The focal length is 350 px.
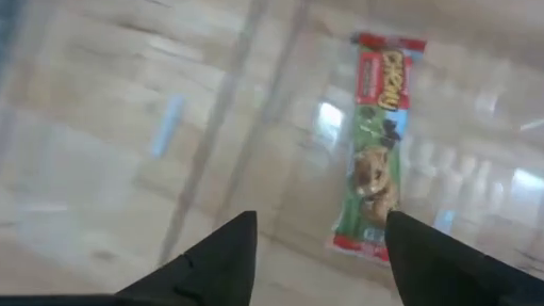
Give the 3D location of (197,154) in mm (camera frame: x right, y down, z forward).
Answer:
(-50, 1, 237)

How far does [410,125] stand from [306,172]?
0.071 meters

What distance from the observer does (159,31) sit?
0.252 metres

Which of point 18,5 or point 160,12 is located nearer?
point 160,12

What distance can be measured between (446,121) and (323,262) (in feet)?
0.380

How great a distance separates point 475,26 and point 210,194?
0.199 meters

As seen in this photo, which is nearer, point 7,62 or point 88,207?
point 88,207

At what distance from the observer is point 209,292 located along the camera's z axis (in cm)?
6.2

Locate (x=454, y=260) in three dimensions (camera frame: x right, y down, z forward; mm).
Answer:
(38, 22, 69)

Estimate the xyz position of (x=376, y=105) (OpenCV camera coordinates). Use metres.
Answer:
(0.065, -0.030, 0.214)

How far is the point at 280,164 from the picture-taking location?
0.737 feet

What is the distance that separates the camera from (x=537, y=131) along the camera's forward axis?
0.196 meters

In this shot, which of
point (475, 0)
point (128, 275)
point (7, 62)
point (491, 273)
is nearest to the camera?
point (491, 273)

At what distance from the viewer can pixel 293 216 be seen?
21.9cm

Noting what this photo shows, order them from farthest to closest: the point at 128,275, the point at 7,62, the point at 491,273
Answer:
the point at 7,62
the point at 128,275
the point at 491,273

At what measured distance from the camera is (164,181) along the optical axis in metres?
0.239

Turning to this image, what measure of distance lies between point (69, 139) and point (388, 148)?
0.223 meters

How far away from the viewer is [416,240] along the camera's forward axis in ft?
0.269

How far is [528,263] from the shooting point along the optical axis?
0.189 m

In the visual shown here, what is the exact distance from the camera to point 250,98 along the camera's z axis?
234mm

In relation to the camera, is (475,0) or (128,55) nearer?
(475,0)

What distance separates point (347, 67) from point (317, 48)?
24mm

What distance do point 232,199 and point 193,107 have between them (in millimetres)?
69
